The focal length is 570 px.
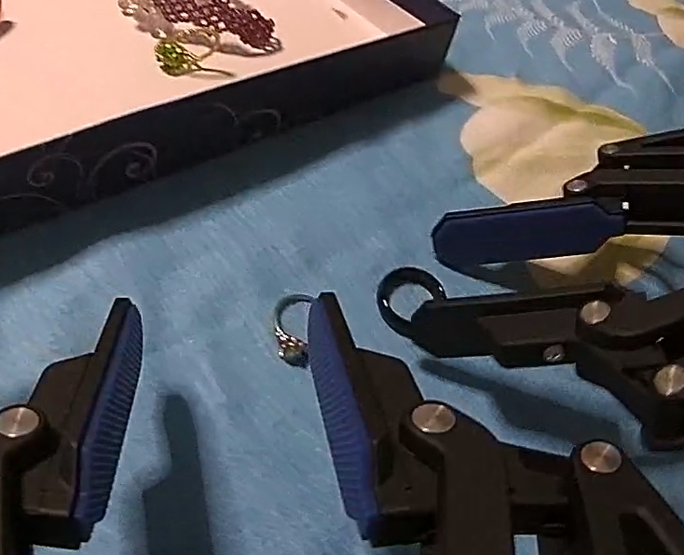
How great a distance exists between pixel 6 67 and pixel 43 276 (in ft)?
0.340

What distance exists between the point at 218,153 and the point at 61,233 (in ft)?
0.196

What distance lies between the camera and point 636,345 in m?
0.117

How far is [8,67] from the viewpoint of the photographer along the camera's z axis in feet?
0.615

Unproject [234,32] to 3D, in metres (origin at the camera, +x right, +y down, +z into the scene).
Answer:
(-0.044, -0.105, 0.228)

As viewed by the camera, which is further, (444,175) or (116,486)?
(444,175)

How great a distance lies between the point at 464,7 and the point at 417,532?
301mm

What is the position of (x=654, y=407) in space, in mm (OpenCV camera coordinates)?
(65, 29, 103)

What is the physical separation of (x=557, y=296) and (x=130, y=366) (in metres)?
0.099

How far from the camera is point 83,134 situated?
0.457ft

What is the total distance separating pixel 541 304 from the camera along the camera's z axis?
138 millimetres

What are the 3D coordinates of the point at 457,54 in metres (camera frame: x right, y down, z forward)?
(0.061, -0.108, 0.268)

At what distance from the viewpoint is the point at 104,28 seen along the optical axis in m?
0.216

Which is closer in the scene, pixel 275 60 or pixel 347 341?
pixel 347 341

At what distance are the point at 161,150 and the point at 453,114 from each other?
5.08 inches

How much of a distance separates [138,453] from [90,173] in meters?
0.082

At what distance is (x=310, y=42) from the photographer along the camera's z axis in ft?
0.794

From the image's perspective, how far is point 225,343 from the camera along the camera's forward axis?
0.499 ft

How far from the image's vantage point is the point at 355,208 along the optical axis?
192mm

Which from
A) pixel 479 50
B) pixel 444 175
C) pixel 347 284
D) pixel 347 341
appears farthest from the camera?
pixel 479 50

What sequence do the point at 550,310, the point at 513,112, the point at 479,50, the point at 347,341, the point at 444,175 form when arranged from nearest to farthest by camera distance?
the point at 347,341 → the point at 550,310 → the point at 444,175 → the point at 513,112 → the point at 479,50

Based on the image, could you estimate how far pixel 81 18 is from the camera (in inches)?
8.52
